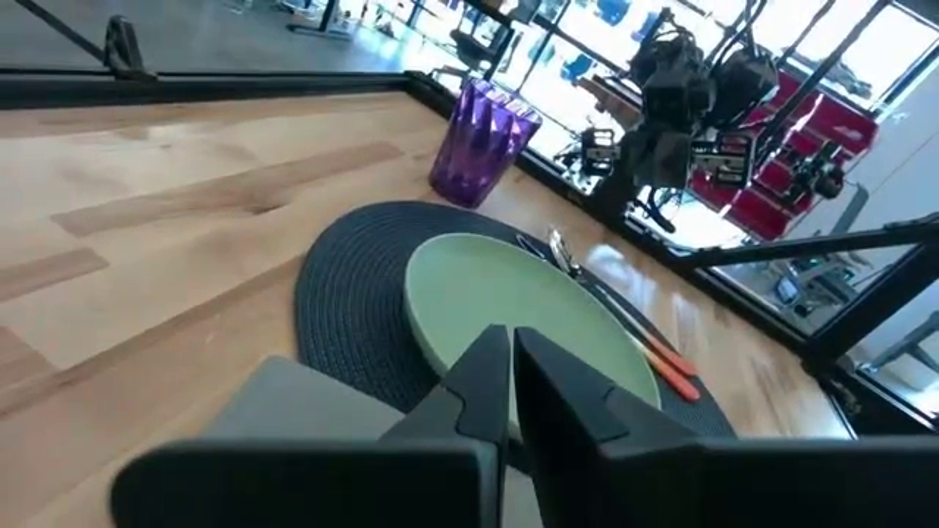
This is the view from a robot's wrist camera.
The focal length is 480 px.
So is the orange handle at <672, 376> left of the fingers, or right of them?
right

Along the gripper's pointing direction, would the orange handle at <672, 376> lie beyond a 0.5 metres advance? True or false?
false

